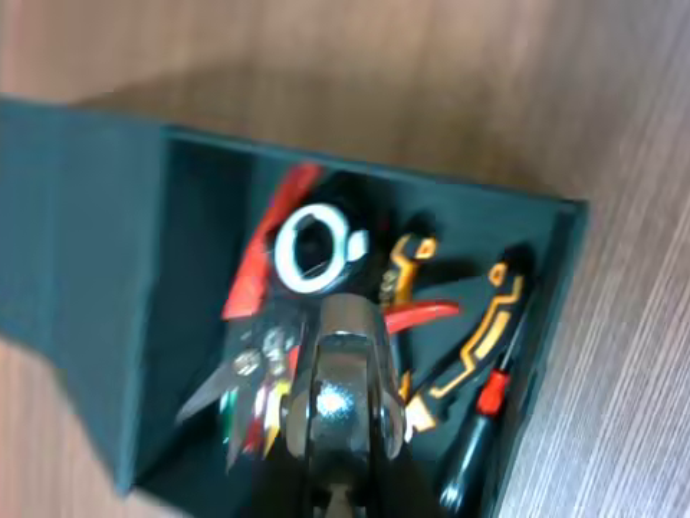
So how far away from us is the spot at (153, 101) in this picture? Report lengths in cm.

30.9 centimeters.

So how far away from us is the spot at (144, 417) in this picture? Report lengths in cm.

24.9 centimeters.

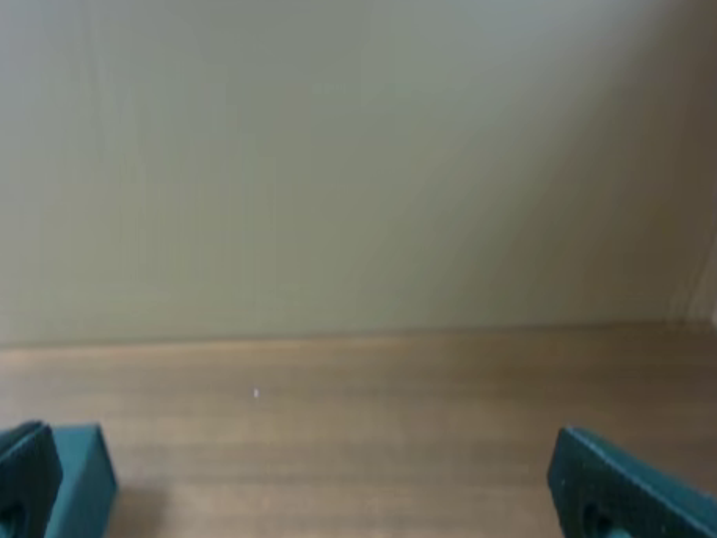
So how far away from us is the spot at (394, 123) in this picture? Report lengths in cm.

57.0 centimeters.

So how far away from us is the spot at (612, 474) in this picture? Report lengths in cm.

8.1 centimeters.

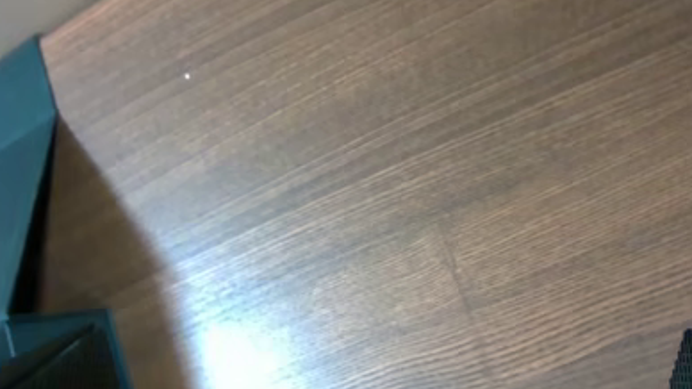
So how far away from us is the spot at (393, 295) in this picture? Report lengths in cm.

36.1 centimeters.

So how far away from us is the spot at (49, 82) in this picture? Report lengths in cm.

49.1 centimeters.

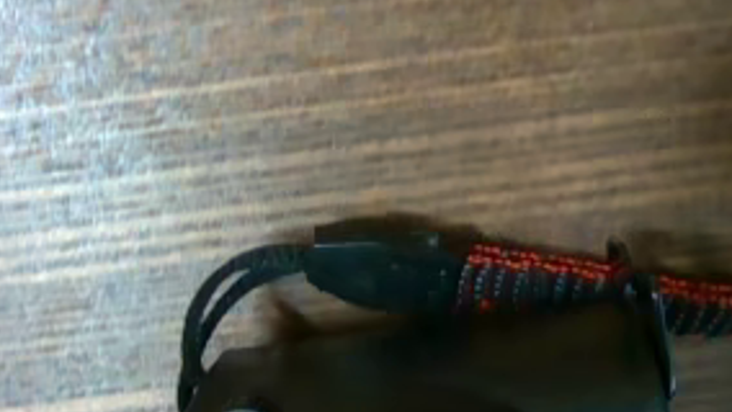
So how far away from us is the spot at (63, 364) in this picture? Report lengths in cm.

10.2 centimeters.

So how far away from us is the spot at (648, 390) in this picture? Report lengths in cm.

7.6 centimeters.

